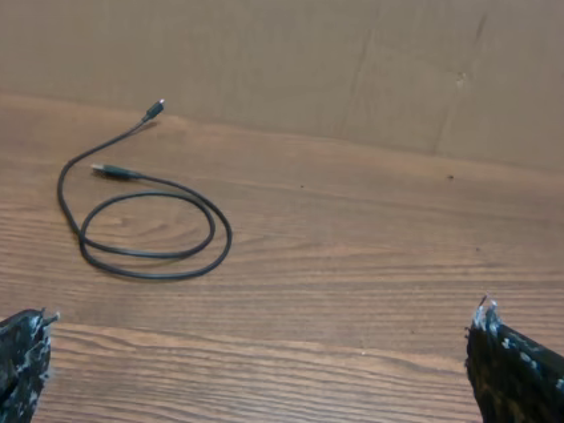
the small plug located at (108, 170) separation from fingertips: 39 centimetres
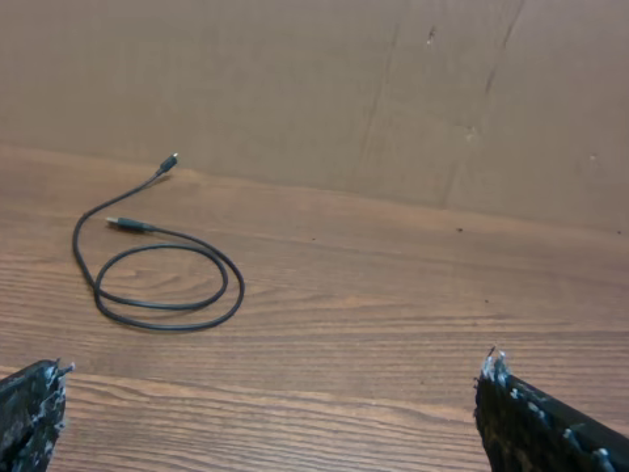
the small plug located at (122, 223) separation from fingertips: 39 centimetres
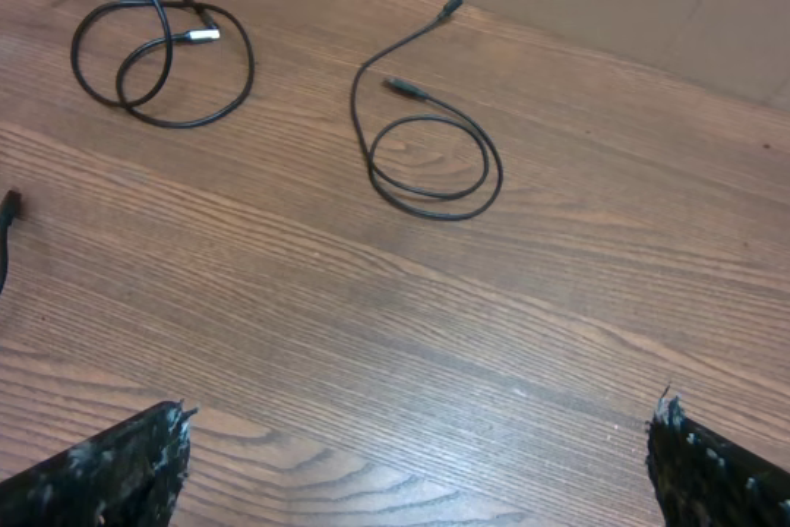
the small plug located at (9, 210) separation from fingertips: 40 centimetres
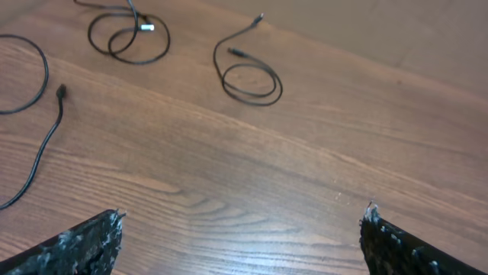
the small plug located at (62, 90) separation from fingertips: 44 centimetres
